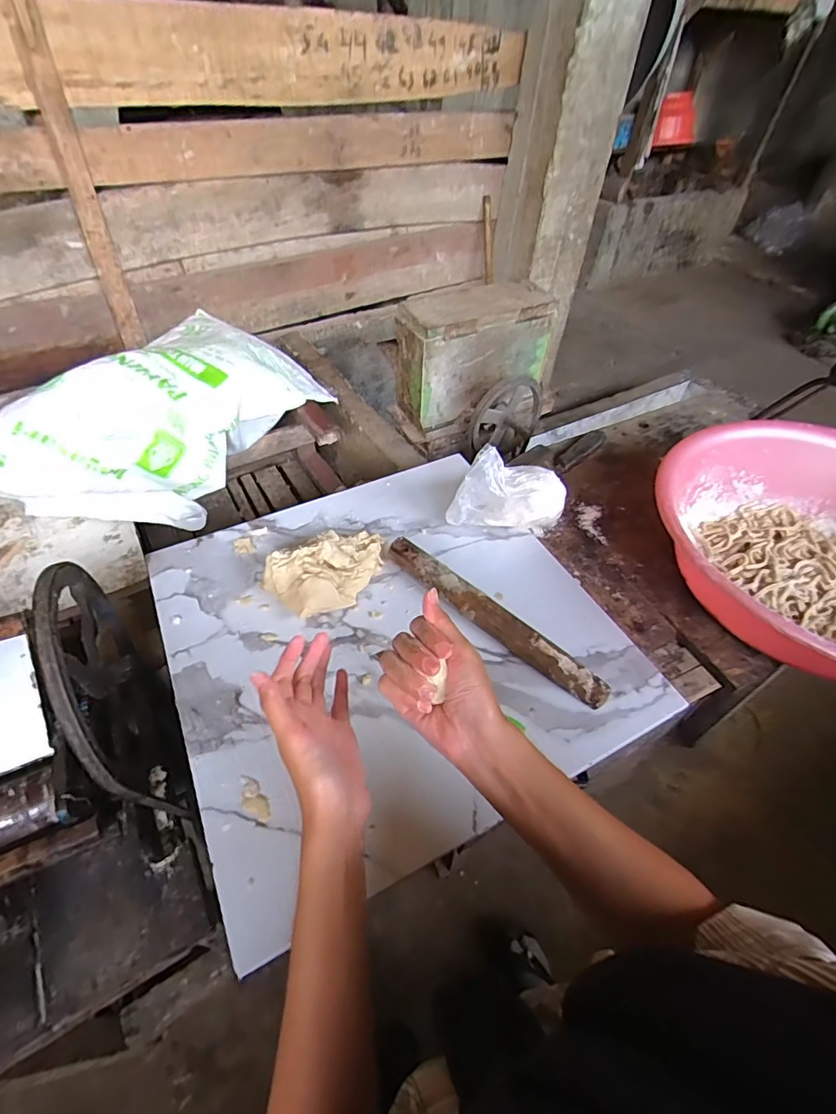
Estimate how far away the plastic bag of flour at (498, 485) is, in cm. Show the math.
Endpoints: (462, 479), (560, 518)
Physical size ≈ 14.5 cm
Size in pixels = √((560 − 462)² + (518 − 479)²) = 105 px
Focal length ≈ 500 px
Distance from the camera = focal length × physical size ÷ size in pixels = 500 × 14.5 ÷ 105 = 69.0 cm
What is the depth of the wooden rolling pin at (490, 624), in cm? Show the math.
Endpoints: (390, 545), (605, 702)
Physical size ≈ 31.8 cm
Size in pixels = √((605 − 390)² + (702 − 545)²) = 266 px
Distance from the camera = focal length × physical size ÷ size in pixels = 500 × 31.8 ÷ 266 = 59.8 cm
